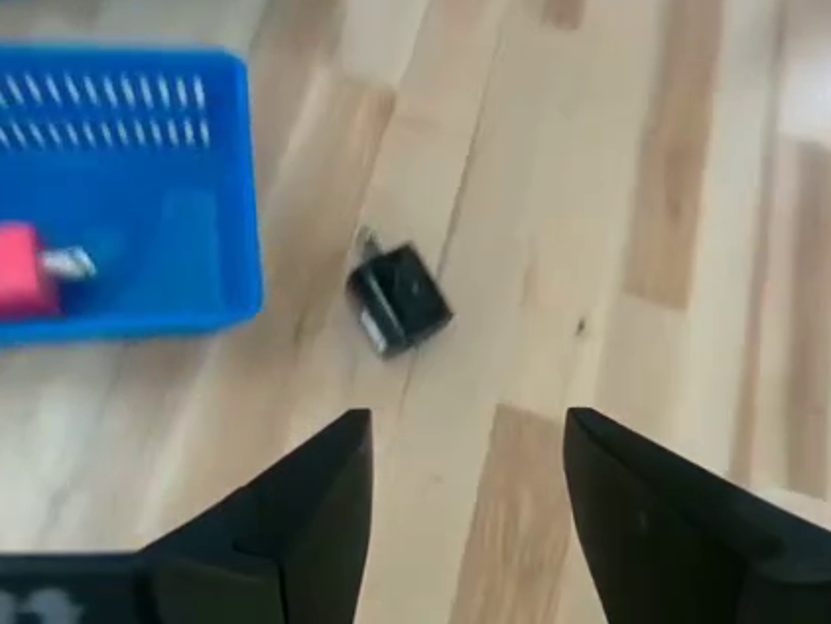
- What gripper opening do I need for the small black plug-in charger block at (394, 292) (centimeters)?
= 3.6
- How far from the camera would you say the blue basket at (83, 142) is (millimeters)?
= 283
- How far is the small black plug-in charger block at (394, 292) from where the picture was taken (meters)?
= 0.268
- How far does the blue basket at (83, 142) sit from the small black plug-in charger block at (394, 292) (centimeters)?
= 15.6
